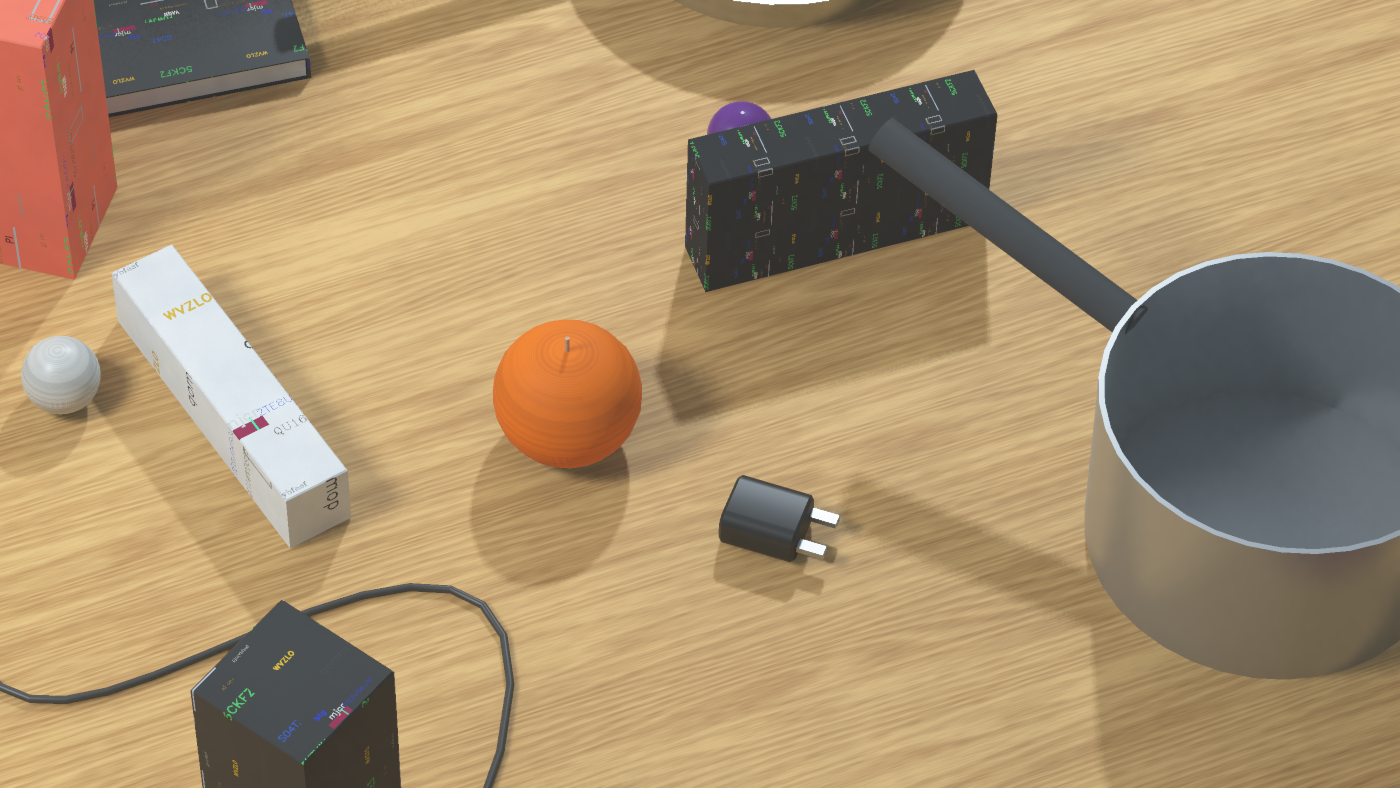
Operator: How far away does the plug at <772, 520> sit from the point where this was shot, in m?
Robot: 2.30
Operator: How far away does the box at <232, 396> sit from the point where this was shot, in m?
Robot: 2.32
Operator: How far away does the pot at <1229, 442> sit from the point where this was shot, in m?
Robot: 2.37
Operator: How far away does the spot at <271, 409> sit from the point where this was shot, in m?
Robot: 2.32
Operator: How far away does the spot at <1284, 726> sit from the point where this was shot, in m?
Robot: 2.26
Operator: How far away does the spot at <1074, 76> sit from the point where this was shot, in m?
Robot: 2.54
